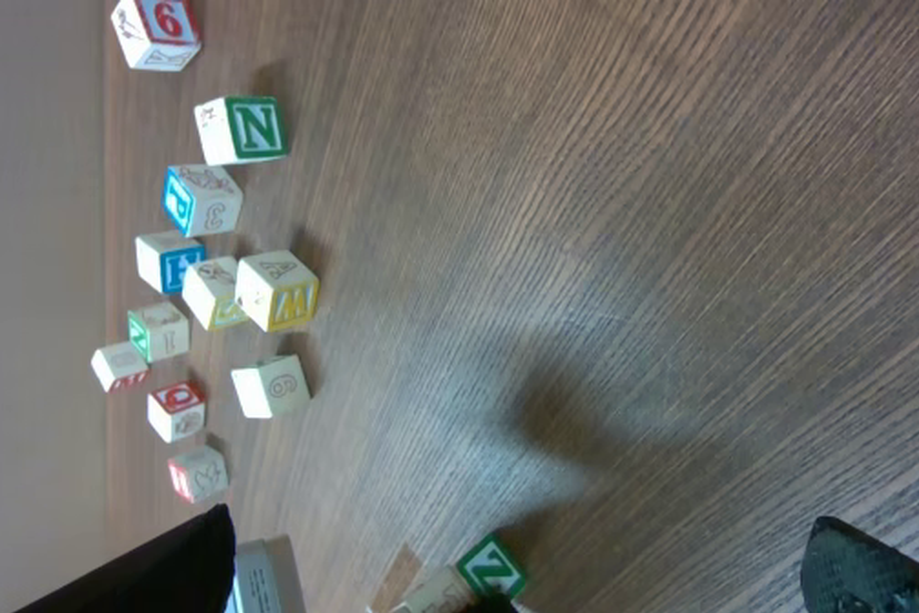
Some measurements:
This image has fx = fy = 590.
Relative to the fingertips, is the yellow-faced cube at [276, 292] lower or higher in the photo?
The yellow-faced cube at [276, 292] is higher in the photo.

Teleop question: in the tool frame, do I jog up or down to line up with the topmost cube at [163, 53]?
In gripper coordinates, the vertical direction toward the topmost cube at [163, 53] is up.

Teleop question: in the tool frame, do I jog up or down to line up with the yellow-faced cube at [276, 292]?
For pointing at the yellow-faced cube at [276, 292], the required vertical shift in the gripper frame is down.

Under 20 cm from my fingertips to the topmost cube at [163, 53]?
Nope

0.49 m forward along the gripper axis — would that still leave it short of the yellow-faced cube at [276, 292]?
Nope

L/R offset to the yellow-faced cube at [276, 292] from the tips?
Seen from the wrist camera, the yellow-faced cube at [276, 292] is offset from the fingertips by 0.127 m left.

